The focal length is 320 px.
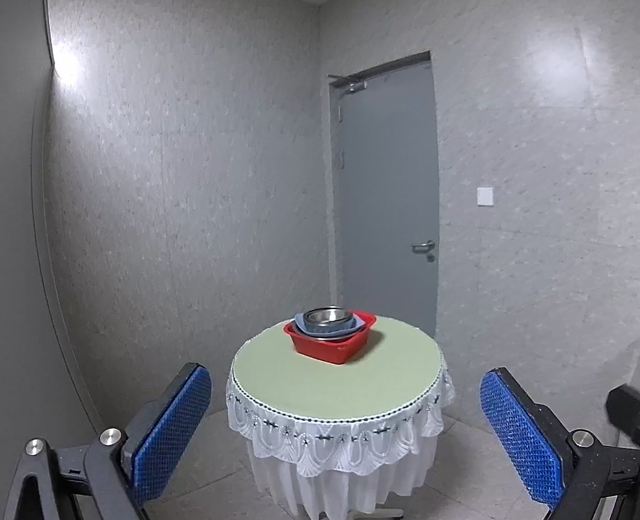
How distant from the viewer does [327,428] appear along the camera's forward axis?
0.519 metres

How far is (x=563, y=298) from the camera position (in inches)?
40.11

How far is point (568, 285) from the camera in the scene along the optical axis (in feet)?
3.258

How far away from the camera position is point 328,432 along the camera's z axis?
518 millimetres
